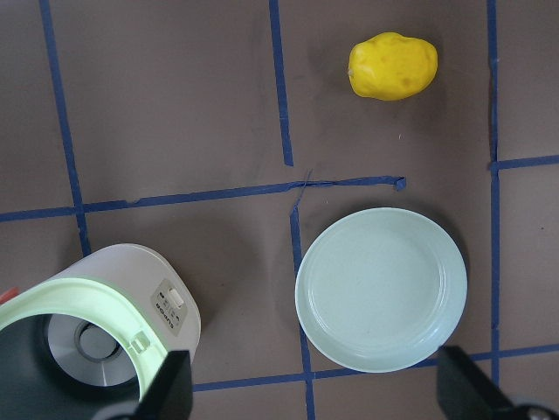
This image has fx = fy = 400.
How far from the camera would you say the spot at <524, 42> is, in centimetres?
It's roughly 44.7 cm from the lens.
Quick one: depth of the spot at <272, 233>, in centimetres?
Roughly 47.6 cm.
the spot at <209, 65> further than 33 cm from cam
yes
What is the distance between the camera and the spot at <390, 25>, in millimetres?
It's 440 mm away.
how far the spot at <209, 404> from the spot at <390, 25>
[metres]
The distance is about 0.500 m.
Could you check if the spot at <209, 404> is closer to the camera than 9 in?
no
